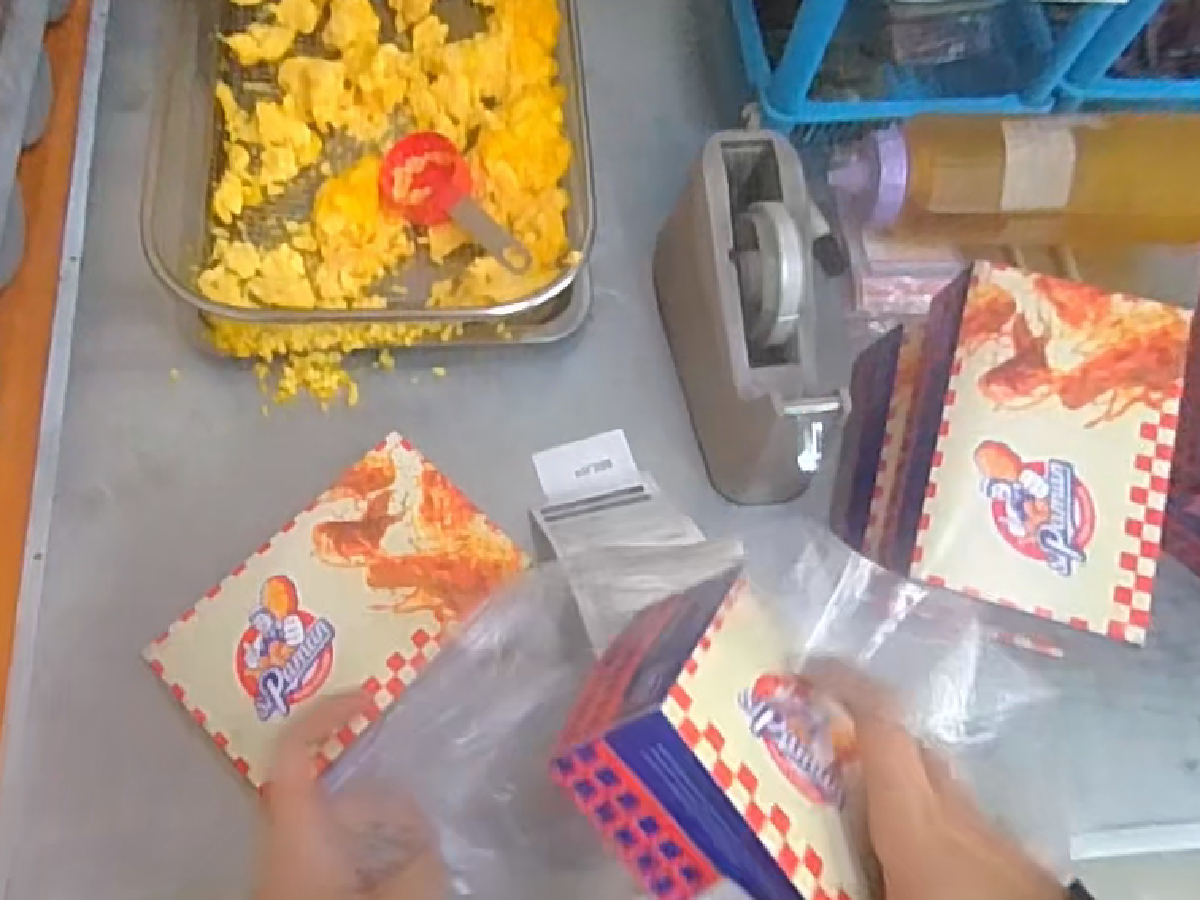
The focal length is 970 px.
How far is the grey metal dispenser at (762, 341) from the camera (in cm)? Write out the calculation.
Opposite edges: (741, 128), (760, 507)
Real size ≈ 22.8 cm
Size in the image = √((760 − 741)² + (507 − 128)²) = 379 px
Depth = focal length × real size / size in the image = 970 × 22.8 / 379 = 58.4 cm
